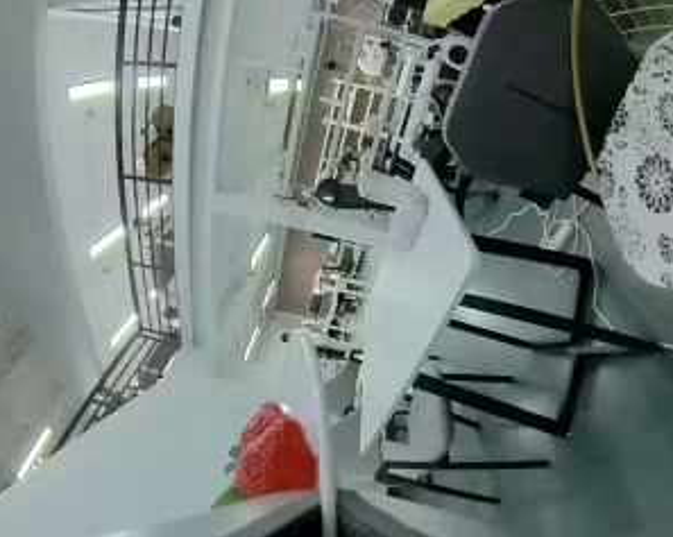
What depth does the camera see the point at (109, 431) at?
~2.015 m
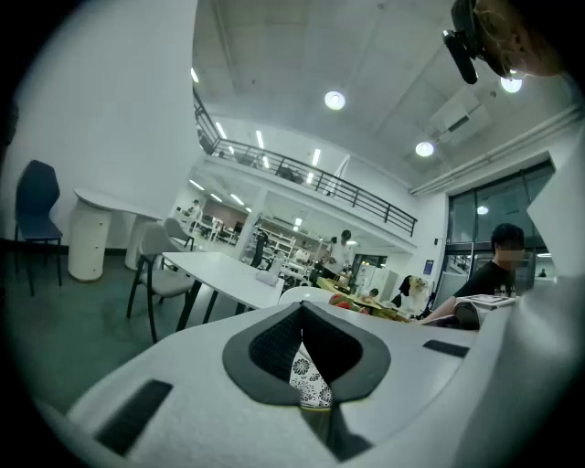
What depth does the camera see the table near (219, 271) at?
~0.803 m
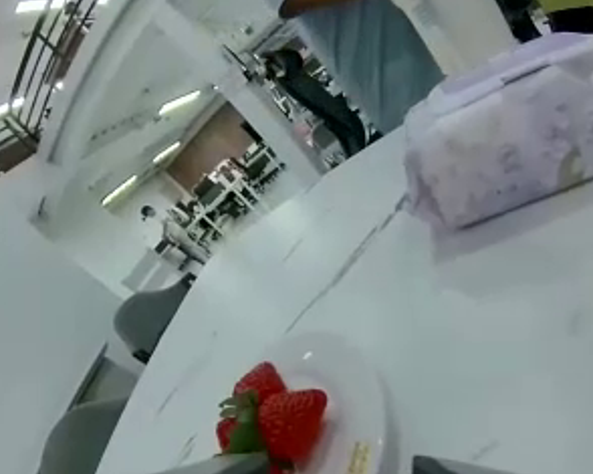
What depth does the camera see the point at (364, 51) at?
~0.676 m
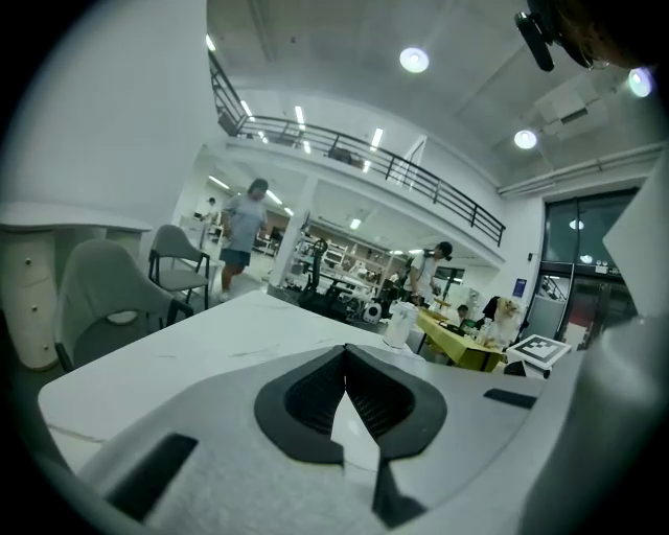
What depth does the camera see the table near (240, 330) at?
~0.353 m
